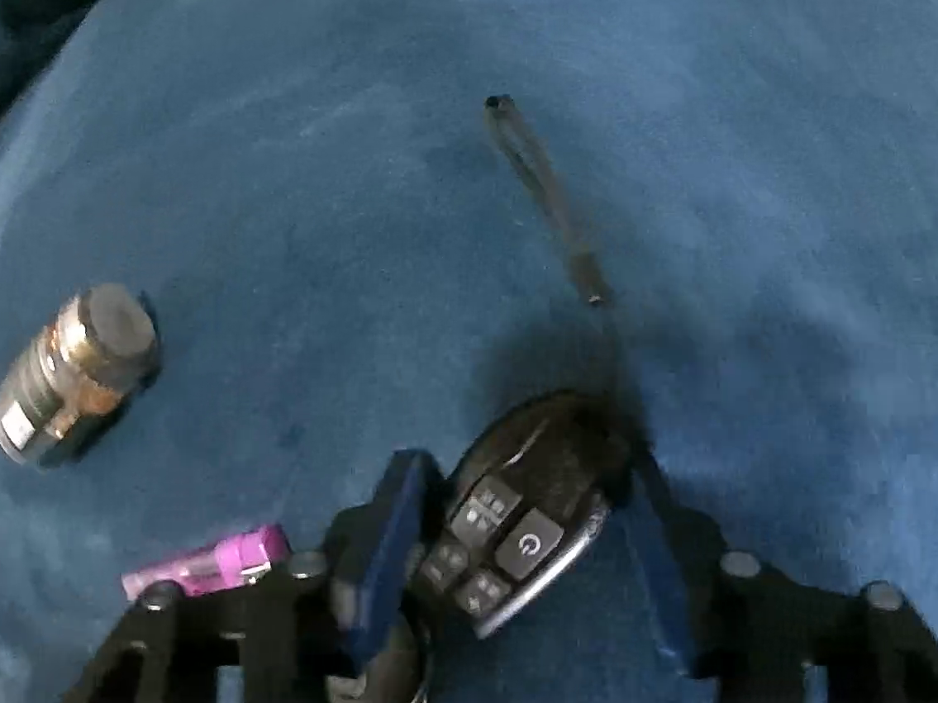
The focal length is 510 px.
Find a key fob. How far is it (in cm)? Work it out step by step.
Position in the image: (534, 489)
Edge pixels: (456, 469), (587, 548)
Span in the image = √((587 − 456)² + (548 − 469)²) = 153 px
Actual span ≈ 3.4 cm
Depth = focal length × actual span ÷ span in the image = 510 × 3.4 ÷ 153 = 11.3 cm
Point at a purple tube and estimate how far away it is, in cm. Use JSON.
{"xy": [235, 560], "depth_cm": 11.6}
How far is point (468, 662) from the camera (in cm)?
10.9
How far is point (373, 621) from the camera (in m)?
0.071
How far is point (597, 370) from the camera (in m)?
0.119
